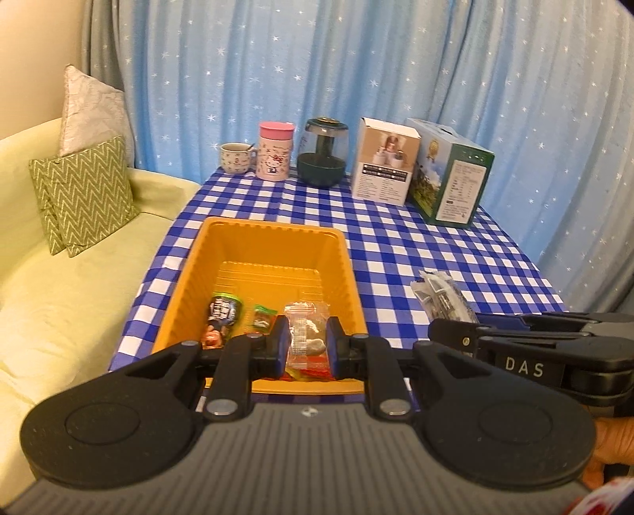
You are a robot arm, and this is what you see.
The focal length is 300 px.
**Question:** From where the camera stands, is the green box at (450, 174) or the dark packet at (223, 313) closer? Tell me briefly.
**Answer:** The dark packet, I think.

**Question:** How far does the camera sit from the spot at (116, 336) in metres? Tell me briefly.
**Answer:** It's 0.713 meters away.

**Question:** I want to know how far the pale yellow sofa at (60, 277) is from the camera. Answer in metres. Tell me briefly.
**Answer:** 0.761 meters or so.

